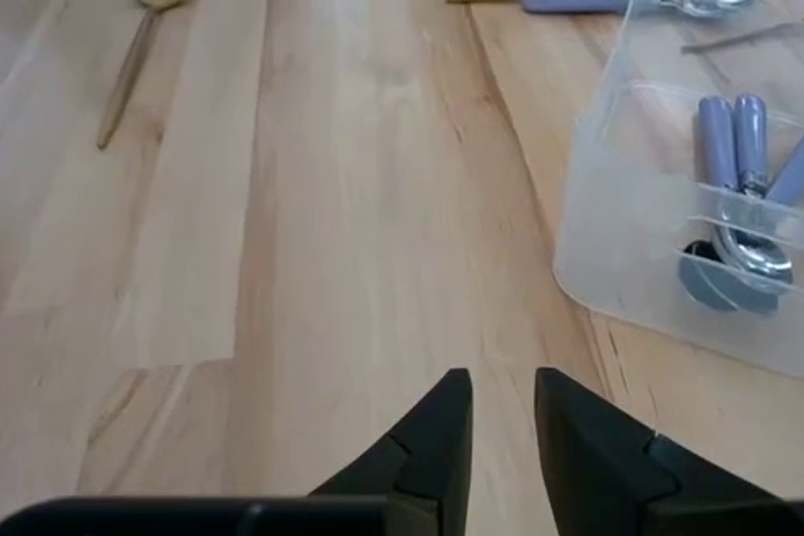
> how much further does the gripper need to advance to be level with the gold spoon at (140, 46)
0.257 metres.
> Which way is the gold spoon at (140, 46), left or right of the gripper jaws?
Left.
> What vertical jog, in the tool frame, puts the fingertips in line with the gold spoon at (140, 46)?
Up 0.086 metres.
